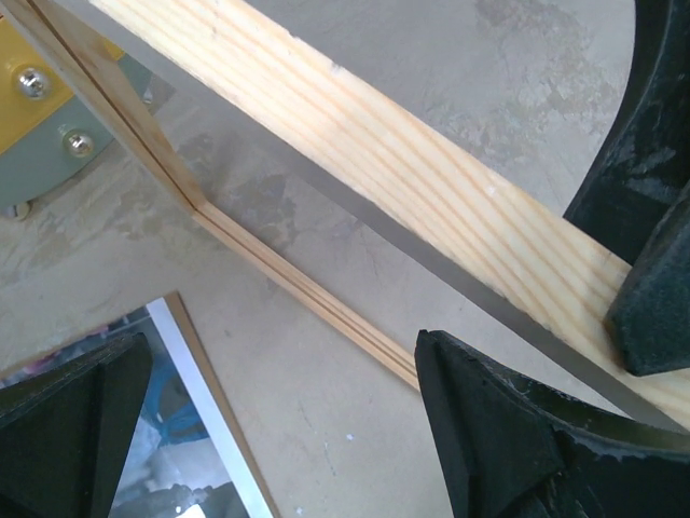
<question>Work out how far the spot at x=280, y=255 is from the spot at x=442, y=357. (in cm)</question>
<answer>around 30.6 cm</answer>
<question>Work out how far the spot at x=44, y=227 is from the spot at x=17, y=192. (in cm)</question>
<answer>around 5.1 cm</answer>
<question>Work out how far the spot at x=243, y=324 is from the spot at x=235, y=139. (in cm)</question>
<answer>around 18.1 cm</answer>
<question>how much further is the spot at x=243, y=324 than the spot at x=442, y=357 from the cam
(in cm)</question>
<answer>around 27.0 cm</answer>
<question>Tell me how far into the scene the spot at x=235, y=139 sits, measured from the camera. (in cm)</question>
<answer>around 44.8 cm</answer>
<question>How far does the camera sit from the spot at x=17, y=192? (in cm)</question>
<answer>around 35.4 cm</answer>
